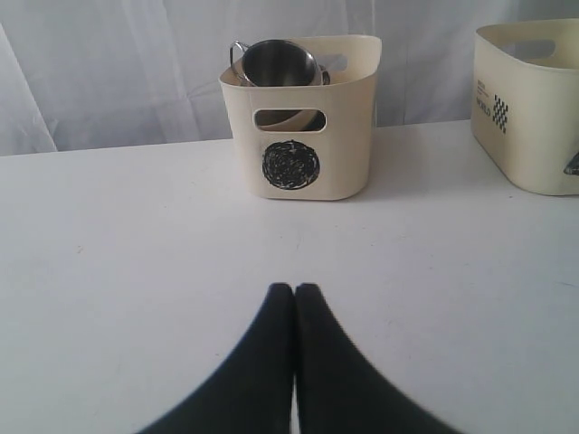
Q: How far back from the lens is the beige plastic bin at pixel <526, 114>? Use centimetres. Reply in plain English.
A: Roughly 46.7 cm.
